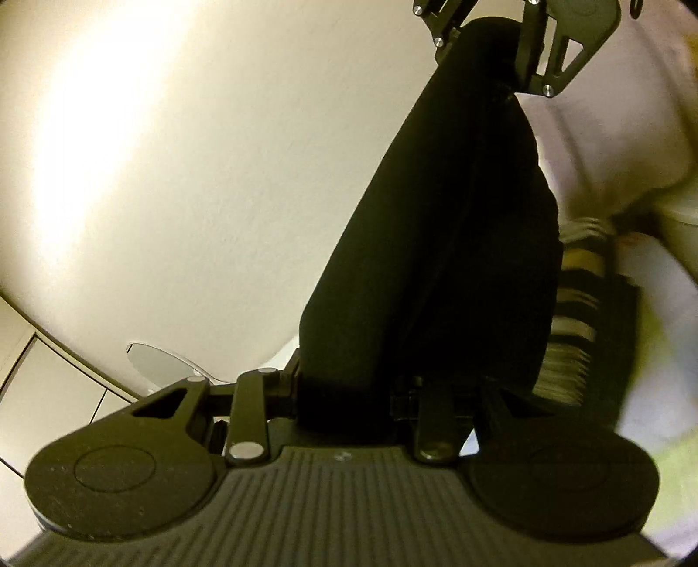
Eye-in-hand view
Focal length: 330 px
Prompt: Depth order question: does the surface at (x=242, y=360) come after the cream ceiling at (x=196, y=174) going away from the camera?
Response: Yes

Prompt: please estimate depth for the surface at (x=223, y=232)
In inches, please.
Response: 31.7 inches

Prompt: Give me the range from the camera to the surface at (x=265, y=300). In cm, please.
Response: 93.6 centimeters

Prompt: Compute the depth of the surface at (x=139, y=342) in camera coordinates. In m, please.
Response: 1.179 meters

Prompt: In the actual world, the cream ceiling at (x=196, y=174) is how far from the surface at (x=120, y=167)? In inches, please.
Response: 10.5 inches

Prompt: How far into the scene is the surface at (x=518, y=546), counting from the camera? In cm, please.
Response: 3.6 centimeters

